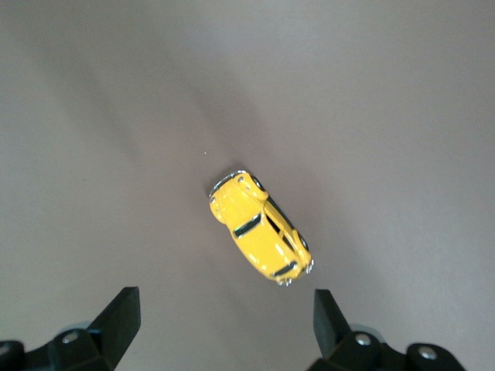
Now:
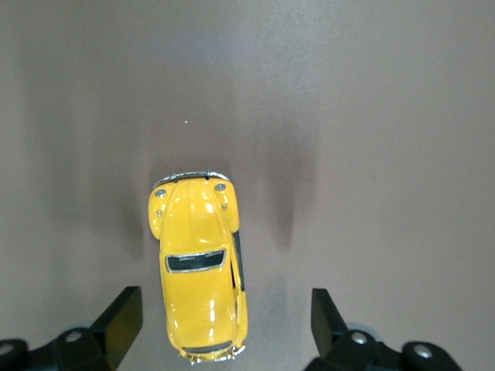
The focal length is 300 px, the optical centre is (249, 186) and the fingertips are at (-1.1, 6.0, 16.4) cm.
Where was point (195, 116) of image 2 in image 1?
[208, 147]
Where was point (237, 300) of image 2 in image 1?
[286, 236]
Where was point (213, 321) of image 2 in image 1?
[278, 252]
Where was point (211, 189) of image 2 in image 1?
[236, 183]
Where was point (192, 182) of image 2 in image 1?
[225, 184]
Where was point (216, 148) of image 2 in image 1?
[230, 157]
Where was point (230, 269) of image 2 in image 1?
[269, 221]
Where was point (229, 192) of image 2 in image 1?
[246, 178]
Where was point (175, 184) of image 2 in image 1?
[217, 191]
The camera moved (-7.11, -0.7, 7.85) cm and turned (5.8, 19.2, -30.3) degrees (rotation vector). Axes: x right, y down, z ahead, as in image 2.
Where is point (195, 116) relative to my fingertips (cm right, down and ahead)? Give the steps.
Match in image 1: (208, 147)
Lens distortion: small
Corrected for the turn = (208, 147) rotated by (-5.8, -19.2, 30.3) degrees = (123, 130)
Shift in x = 123 - 195 = -72 px
Pixels from centre = 123 - 249 = -126 px
Depth = (focal length · move right - pixels from centre · move ahead) / shift = (300 · (-7.11) - (-126) · 7.85) / (-72) = (-2133 - (-989.1)) / (-72) = -1143.9 / (-72) = 15.9 cm
Right of the camera = (x - centre x) · depth / focal length = (195 - 249) · 15.9 / 300 = -2.9 cm
Down from the camera = (y - centre y) · depth / focal length = (116 - 186) · 15.9 / 300 = -3.7 cm
Offset = (right, down, depth) - fingertips = (-2.9, -3.7, 15.9) - (-1.1, 6.0, 16.4) = (-1.8, -9.7, -0.5) cm
Is that point where the fingertips would close? no
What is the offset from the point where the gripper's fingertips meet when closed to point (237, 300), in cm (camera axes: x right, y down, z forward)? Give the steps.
Match in image 1: (286, 236)
Lens distortion: small
Corrected for the turn = (286, 236) rotated by (-5.8, -19.2, 30.3) degrees = (148, 254)
Shift in x = 148 - 237 = -89 px
Pixels from centre = 148 - 249 = -101 px
Depth = (focal length · move right - pixels from centre · move ahead) / shift = (300 · (-7.11) - (-101) · 7.85) / (-89) = (-2133 - (-792.85)) / (-89) = -1340.15 / (-89) = 15.1 cm
Right of the camera = (x - centre x) · depth / focal length = (237 - 249) · 15.1 / 300 = -0.6 cm
Down from the camera = (y - centre y) · depth / focal length = (300 - 186) · 15.1 / 300 = 5.7 cm
Offset = (right, down, depth) - fingertips = (-0.6, 5.7, 15.1) - (-1.1, 6.0, 16.4) = (0.5, -0.3, -1.3) cm
Is that point where the fingertips would close? yes
